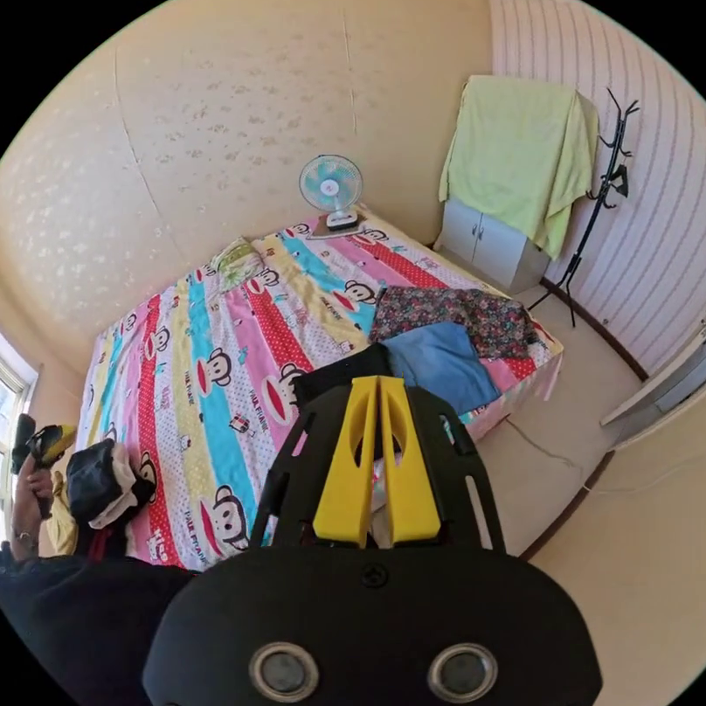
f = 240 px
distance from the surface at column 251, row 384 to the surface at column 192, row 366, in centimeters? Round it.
I'd say 30 cm.
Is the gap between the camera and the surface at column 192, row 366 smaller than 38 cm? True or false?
False.
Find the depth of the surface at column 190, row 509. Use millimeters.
About 502 mm.
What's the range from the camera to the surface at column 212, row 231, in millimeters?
Around 1269 mm.
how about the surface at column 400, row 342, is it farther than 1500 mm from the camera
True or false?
False.
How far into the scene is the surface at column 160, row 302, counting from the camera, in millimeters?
About 1185 mm from the camera.
